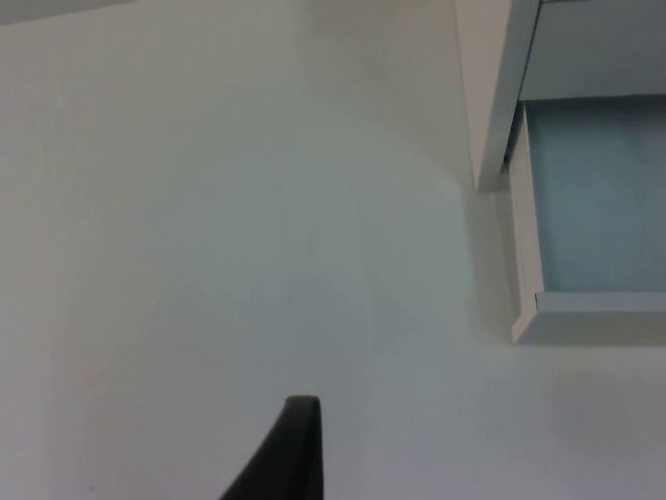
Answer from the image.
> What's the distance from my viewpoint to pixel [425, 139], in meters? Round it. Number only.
0.52
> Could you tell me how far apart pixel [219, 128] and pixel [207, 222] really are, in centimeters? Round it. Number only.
10
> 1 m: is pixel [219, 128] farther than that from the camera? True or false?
False.
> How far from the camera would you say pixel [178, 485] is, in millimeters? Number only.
409
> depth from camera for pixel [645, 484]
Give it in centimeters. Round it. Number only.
38
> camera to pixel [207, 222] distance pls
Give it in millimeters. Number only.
503
